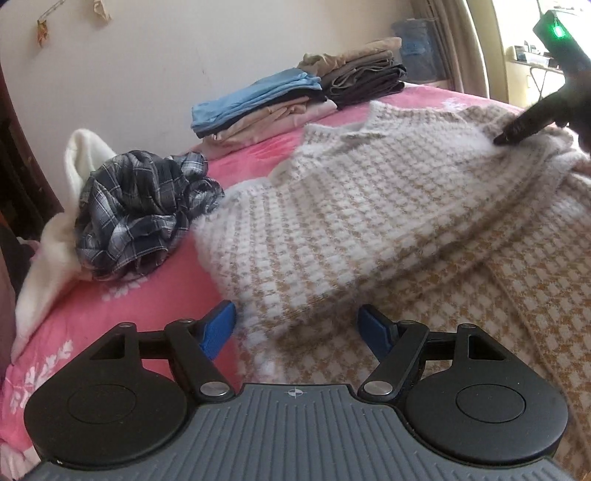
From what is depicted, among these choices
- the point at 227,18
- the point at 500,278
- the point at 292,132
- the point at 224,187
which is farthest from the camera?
the point at 227,18

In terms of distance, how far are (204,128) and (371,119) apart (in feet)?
1.007

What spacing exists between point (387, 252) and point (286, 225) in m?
0.084

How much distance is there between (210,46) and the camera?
1.108m

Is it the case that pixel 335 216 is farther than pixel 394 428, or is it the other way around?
pixel 335 216

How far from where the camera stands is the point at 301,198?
239 mm

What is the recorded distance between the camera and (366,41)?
4.121 feet

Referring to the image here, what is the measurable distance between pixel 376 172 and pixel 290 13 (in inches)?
56.82

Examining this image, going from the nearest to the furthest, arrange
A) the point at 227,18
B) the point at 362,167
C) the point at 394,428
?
1. the point at 394,428
2. the point at 362,167
3. the point at 227,18

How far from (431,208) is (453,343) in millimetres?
117

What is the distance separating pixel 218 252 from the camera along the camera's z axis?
0.201 m

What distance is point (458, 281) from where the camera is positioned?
14.9 centimetres

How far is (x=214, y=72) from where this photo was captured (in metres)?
1.194

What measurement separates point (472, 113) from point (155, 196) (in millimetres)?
417

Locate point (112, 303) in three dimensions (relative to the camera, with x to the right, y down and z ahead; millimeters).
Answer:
(-195, 64, 244)

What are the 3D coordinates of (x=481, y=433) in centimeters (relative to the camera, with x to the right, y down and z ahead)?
(4.0, 4.1, 3.9)

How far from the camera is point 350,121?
18.49 inches

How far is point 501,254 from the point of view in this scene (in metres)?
0.144

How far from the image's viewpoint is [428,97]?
0.465 meters

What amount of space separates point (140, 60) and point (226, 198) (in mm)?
1321

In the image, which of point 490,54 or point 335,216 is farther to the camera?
point 490,54

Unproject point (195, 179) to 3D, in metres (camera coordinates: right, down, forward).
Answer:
(-0.129, -0.081, 0.337)

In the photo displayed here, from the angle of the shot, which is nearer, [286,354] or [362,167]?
[286,354]
